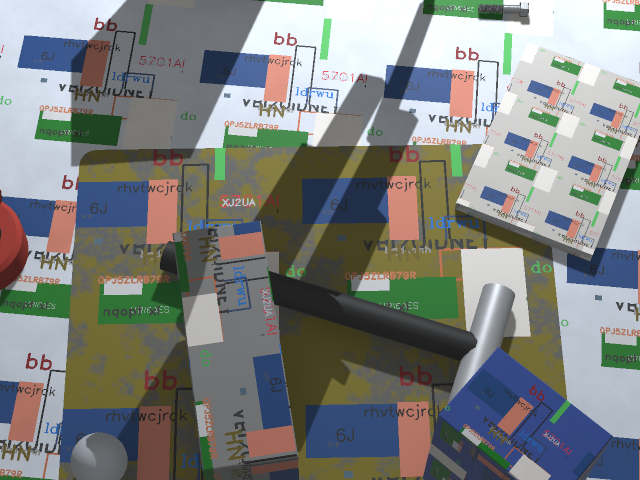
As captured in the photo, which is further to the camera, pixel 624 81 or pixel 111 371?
pixel 624 81

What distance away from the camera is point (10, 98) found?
3.980ft

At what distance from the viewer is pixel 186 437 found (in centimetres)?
107.7

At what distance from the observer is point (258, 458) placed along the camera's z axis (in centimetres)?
84.1

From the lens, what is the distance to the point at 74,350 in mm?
1109

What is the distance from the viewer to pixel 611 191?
3.804ft

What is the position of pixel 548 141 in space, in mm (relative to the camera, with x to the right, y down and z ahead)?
(196, -85, 1181)

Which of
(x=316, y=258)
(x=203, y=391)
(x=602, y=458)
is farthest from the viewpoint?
(x=316, y=258)

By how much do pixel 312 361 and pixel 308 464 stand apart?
0.085 meters

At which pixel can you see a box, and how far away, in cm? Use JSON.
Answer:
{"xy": [235, 355], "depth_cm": 87.1}

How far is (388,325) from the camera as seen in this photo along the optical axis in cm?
109.3

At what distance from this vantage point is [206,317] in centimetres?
88.2

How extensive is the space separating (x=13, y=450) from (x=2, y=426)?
22mm

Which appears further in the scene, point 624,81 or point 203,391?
point 624,81

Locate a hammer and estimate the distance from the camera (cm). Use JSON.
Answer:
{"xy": [397, 320], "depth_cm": 109.3}

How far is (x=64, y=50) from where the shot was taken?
1.235 meters

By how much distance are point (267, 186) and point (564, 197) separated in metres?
0.251

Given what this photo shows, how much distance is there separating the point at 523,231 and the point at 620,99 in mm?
155

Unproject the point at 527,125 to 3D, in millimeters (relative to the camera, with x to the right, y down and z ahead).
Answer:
(179, -99, 1188)
